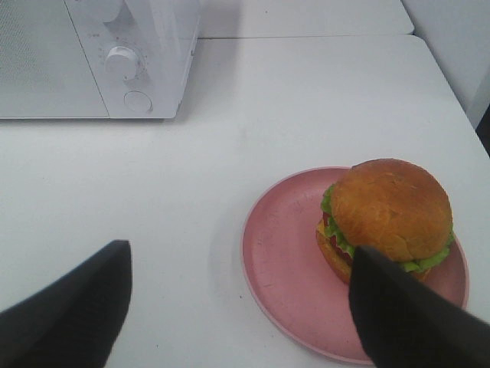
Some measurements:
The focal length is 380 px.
end effector lateral offset to the burger at x=390, y=211:
Right 4 inches
the round pink plate at x=287, y=261 forward separation from the gripper tips along the gripper's axis:
9 inches
gripper advance to level with the burger at x=390, y=211:
7 inches
the round pink plate at x=287, y=261 left-right relation to gripper:
Right
